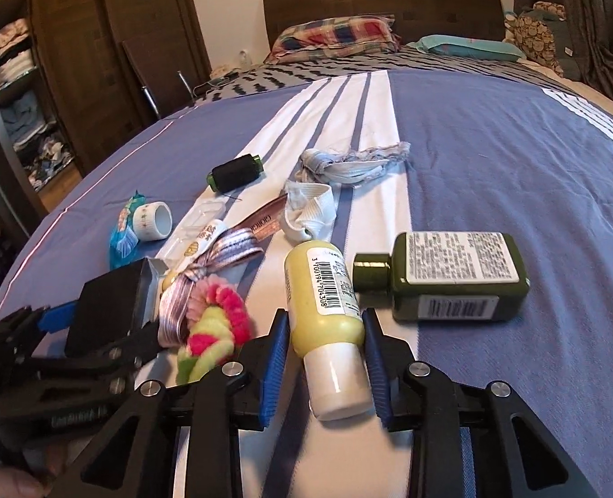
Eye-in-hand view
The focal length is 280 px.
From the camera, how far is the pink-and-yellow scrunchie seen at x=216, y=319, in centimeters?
Maybe 12.2 centimeters.
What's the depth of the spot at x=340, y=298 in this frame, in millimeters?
That's 108 millimeters.
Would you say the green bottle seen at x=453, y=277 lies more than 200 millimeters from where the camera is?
nope
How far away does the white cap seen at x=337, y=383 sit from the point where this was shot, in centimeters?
The depth is 8.7 centimeters.
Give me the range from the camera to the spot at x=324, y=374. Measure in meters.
It's 0.090 meters away.
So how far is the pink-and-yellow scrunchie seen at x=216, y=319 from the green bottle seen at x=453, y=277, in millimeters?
About 106 millimeters.
